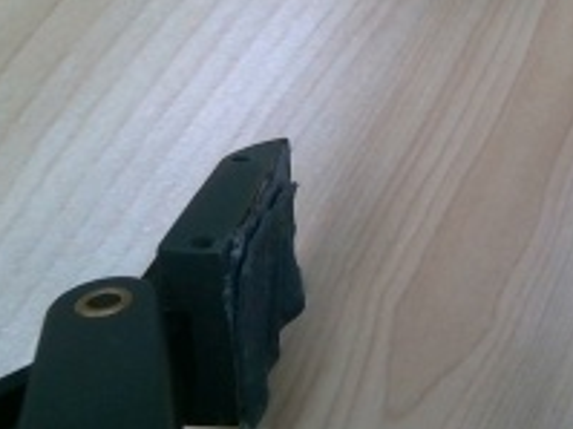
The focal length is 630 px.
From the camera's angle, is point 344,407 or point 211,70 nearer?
point 344,407

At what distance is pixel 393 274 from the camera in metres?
0.15

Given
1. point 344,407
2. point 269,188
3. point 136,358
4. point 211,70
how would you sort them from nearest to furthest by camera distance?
point 136,358 → point 269,188 → point 344,407 → point 211,70

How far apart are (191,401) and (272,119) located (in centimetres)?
9.1

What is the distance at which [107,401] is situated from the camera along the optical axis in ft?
0.20

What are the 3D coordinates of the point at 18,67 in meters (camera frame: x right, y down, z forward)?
(-0.061, -0.034, 0.154)

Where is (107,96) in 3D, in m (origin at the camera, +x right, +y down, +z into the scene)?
(-0.041, -0.028, 0.154)

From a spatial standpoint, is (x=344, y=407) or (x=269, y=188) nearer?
(x=269, y=188)

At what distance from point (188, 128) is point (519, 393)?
0.328 ft

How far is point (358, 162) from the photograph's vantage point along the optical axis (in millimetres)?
155

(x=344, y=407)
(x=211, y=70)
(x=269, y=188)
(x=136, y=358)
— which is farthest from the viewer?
(x=211, y=70)

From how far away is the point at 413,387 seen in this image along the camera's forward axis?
0.14 meters

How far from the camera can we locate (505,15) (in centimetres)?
17.2

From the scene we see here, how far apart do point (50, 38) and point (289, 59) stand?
0.06 meters

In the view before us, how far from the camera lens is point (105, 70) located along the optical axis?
0.510 ft

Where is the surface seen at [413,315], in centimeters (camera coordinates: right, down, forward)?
(3.0, 2.3, 14.5)

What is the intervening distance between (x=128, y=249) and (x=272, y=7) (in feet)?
0.24

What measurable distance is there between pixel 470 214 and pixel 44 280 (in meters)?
0.10

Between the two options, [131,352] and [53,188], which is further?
[53,188]

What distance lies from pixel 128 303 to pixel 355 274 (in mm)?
81

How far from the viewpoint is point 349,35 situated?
0.17 m

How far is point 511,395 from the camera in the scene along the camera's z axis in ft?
0.46

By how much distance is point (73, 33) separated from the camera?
158mm
